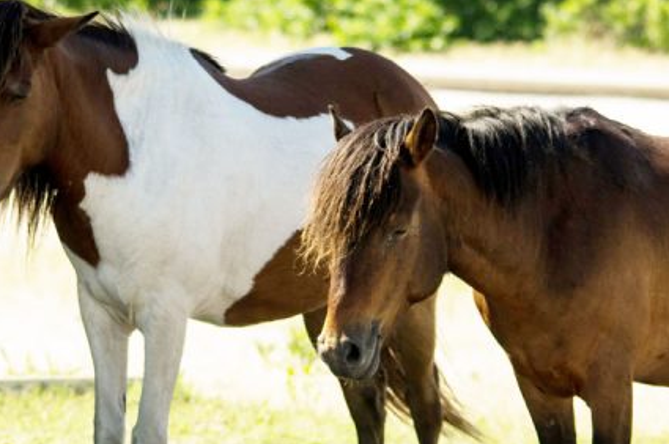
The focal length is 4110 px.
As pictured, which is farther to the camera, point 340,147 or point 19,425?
point 19,425

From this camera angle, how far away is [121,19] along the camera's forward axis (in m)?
14.8

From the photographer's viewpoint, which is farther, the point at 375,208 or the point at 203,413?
the point at 203,413

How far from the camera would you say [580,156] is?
12458 mm

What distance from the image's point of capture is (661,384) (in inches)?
514

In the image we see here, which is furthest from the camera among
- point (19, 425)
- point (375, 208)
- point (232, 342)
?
point (232, 342)

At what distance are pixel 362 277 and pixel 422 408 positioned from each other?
14.4 ft

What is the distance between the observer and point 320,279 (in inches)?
596

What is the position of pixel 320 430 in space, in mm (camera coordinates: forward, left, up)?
(21905, 76, -1113)

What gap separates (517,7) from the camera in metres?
53.1

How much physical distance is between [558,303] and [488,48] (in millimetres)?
38729

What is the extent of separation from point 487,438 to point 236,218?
6.22 m

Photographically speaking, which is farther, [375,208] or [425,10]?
[425,10]

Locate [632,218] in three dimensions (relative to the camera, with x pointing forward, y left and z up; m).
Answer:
(12.37, -0.90, 0.01)

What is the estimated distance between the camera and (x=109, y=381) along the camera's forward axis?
1447 centimetres

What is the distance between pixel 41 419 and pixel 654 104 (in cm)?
1819

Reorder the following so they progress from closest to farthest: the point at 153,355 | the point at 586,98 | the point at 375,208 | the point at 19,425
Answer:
the point at 375,208 → the point at 153,355 → the point at 19,425 → the point at 586,98

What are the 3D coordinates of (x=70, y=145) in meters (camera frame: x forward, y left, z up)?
(14.00, 0.90, 0.26)

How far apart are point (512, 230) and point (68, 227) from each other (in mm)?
2493

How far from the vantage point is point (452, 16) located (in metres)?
52.6

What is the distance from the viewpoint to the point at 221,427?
21.9 m

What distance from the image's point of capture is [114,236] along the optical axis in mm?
14041

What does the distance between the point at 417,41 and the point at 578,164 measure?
128 ft
